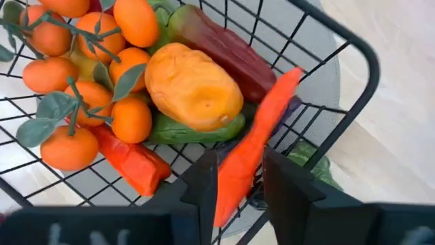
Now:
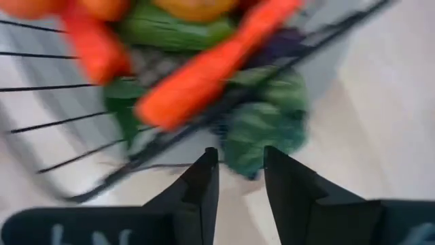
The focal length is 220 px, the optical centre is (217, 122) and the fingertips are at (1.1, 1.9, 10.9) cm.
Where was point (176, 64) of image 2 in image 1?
[201, 148]
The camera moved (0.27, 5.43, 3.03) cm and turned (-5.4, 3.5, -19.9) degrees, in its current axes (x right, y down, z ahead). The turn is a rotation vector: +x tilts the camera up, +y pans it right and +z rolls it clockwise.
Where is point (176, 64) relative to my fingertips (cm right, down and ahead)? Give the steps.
In image 1: (201, 148)
Lens distortion: small
Without the rotation = (201, 148) rotated by (5.4, -3.5, 19.9) degrees = (183, 118)
Shift in y = 118 − 64 = 54 px
Pixels from centre = 118 − 122 = -4 px
Depth = (focal length × move down − pixels from centre × move ahead) / shift = (220 × 5.43 − (-4) × 3.03) / 54 = (1194.6 − (-12.12)) / 54 = 1206.72 / 54 = 22.3 cm
Right of the camera = (x − centre x) × depth / focal length = (176 − 217) × 22.3 / 220 = -4.2 cm
Down from the camera = (y − centre y) × depth / focal length = (64 − 122) × 22.3 / 220 = -5.9 cm
Offset = (right, down, depth) − fingertips = (-4.2, -5.9, 22.3) − (1.1, 1.9, 10.9) = (-5.3, -7.8, 11.4) cm
Between the fingers? no
